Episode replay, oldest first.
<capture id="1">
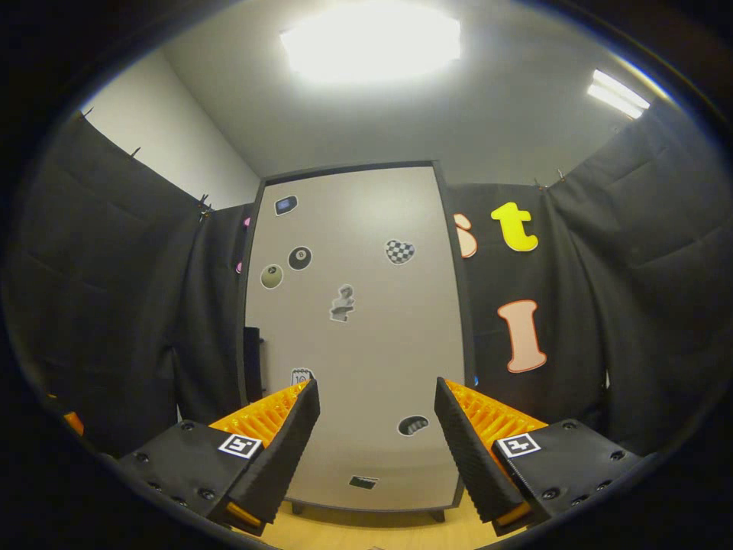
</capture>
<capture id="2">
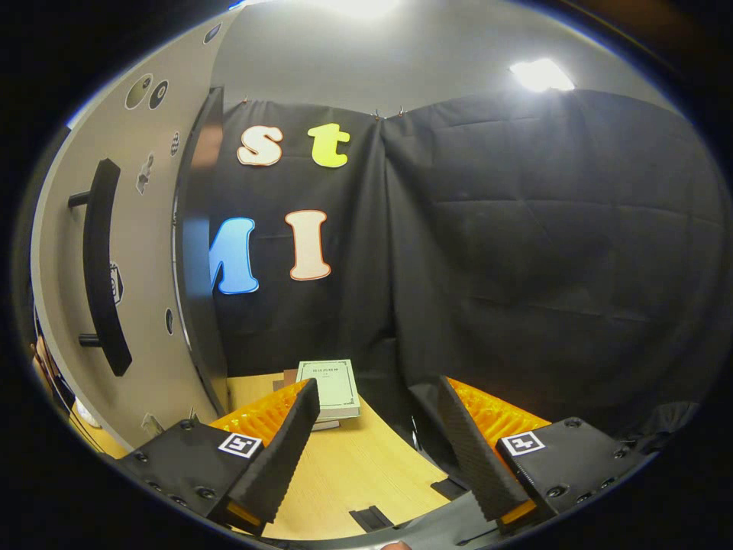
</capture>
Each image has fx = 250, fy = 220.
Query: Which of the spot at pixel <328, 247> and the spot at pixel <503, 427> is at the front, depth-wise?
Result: the spot at pixel <503, 427>
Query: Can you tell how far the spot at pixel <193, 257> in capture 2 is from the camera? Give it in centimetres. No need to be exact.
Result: ~39 centimetres
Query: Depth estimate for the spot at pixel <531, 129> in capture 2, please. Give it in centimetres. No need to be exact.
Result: ~59 centimetres
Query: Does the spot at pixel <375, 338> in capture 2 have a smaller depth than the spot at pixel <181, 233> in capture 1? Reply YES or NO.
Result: YES
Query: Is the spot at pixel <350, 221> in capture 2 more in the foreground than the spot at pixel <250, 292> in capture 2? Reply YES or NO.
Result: NO
